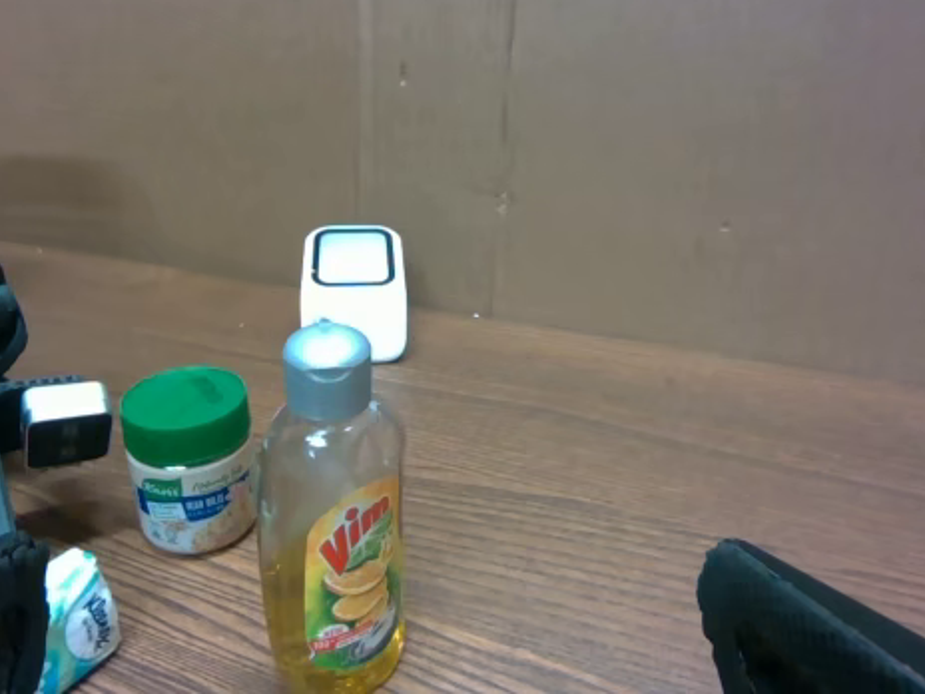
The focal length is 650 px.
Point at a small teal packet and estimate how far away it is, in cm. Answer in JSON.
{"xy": [82, 641], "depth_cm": 27.5}
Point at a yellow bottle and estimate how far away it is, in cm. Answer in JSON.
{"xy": [329, 461], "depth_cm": 22.8}
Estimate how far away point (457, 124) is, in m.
0.597
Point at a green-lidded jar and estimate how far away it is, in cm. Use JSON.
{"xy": [184, 407], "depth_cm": 33.4}
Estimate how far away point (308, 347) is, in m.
0.220
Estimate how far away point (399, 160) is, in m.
0.633
